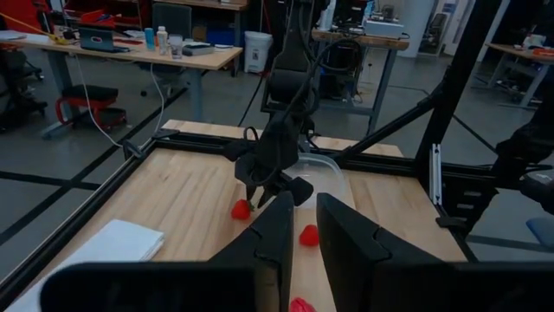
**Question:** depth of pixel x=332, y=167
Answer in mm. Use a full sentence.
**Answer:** Pixel x=332, y=167 has a depth from the camera of 723 millimeters.

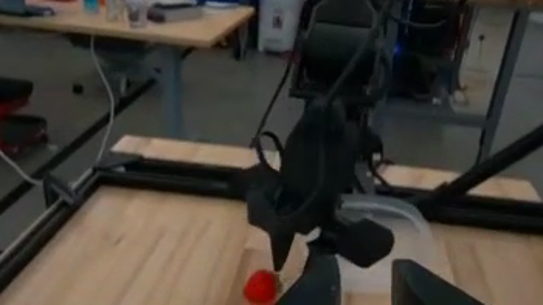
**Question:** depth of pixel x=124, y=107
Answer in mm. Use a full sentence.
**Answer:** Pixel x=124, y=107 has a depth from the camera of 3353 millimeters.

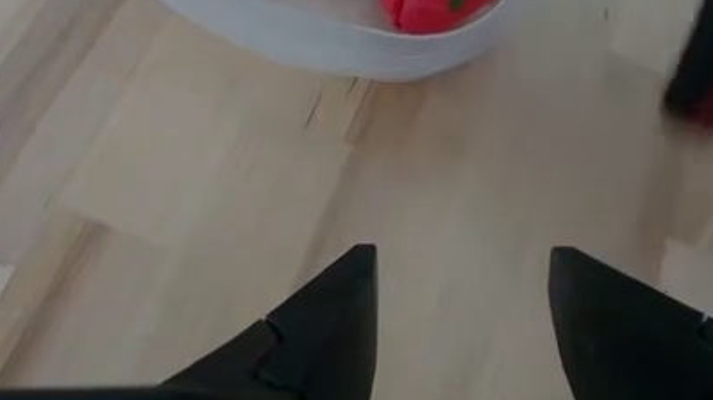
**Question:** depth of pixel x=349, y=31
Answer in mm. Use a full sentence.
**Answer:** Pixel x=349, y=31 has a depth from the camera of 197 millimeters.

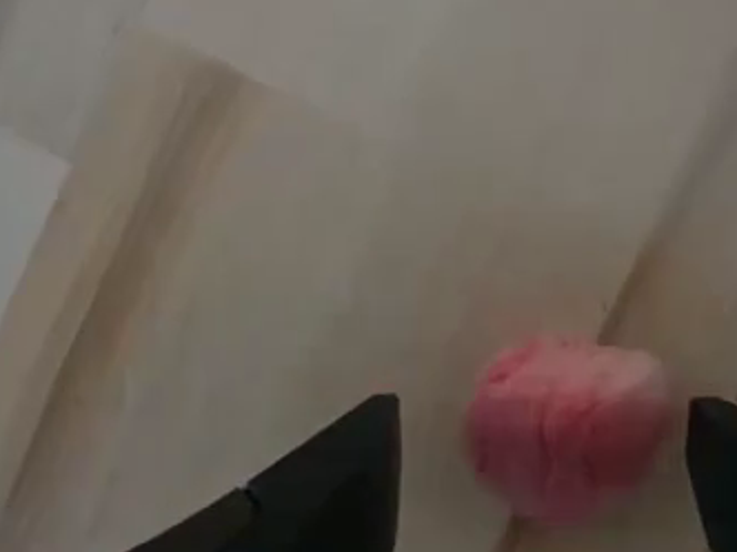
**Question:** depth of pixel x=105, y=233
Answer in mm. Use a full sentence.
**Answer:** Pixel x=105, y=233 has a depth from the camera of 130 millimeters.

